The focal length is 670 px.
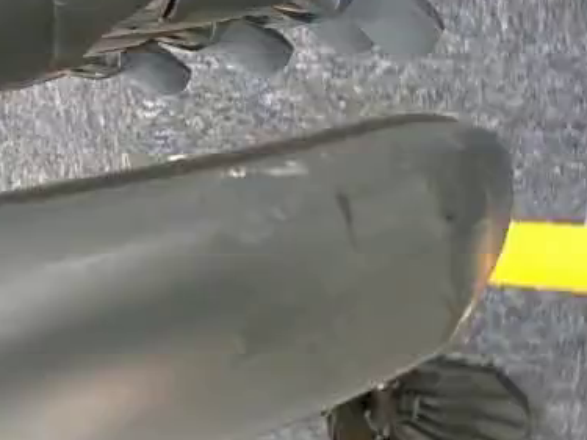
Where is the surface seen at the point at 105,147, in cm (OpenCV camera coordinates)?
(-23.4, -8.9, 82.3)

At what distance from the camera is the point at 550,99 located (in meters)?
0.597

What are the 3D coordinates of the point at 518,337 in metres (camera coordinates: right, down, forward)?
(0.214, 0.112, 0.647)

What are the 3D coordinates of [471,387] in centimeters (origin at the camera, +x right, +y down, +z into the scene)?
(17.4, 16.4, 66.6)

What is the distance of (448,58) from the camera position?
62.7cm

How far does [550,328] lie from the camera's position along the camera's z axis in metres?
0.634

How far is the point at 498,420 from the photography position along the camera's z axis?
0.662 metres

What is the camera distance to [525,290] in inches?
25.04

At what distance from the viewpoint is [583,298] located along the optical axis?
0.617 m

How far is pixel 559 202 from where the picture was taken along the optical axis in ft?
2.001

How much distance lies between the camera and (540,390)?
2.127 feet

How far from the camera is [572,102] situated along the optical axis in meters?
0.591
